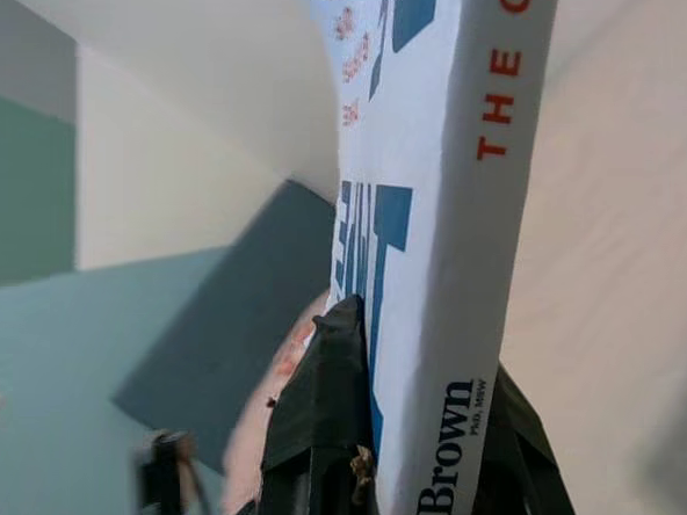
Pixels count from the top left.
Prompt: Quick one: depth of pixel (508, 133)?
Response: about 2.1 inches

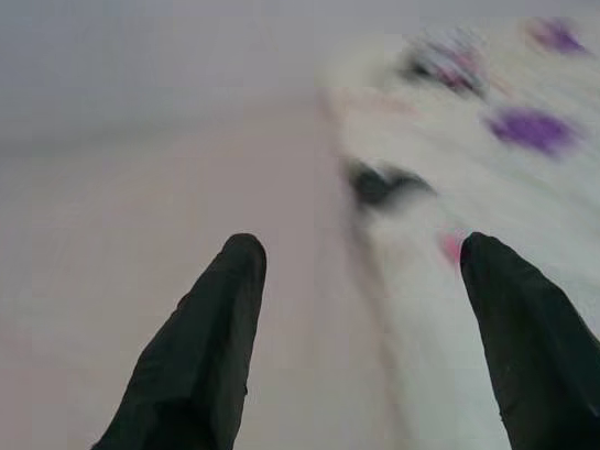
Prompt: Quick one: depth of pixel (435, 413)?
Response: about 11.4 inches

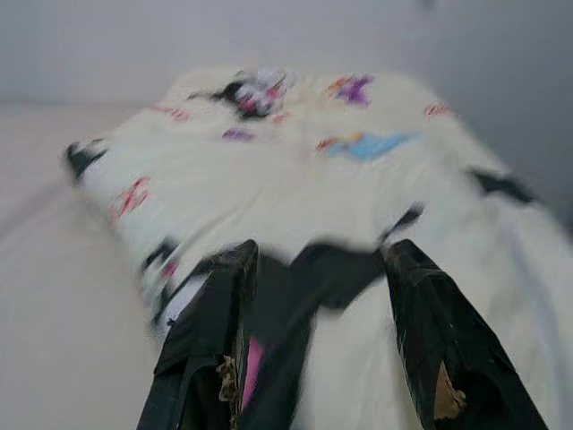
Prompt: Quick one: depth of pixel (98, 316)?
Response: about 13.1 inches

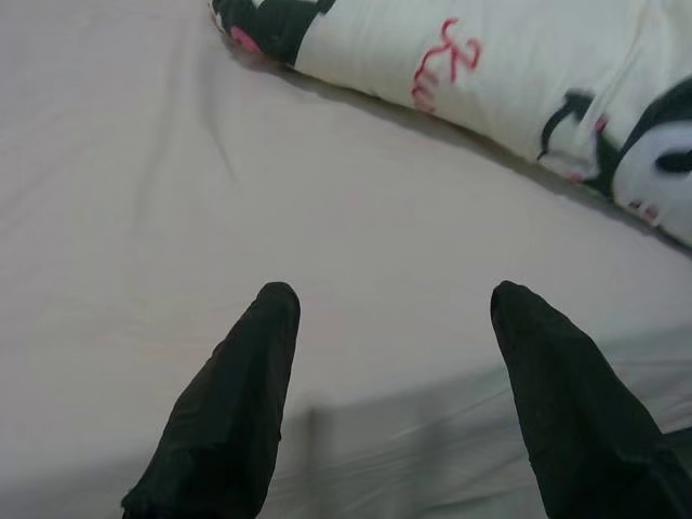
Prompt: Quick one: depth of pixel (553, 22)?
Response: about 11.8 inches

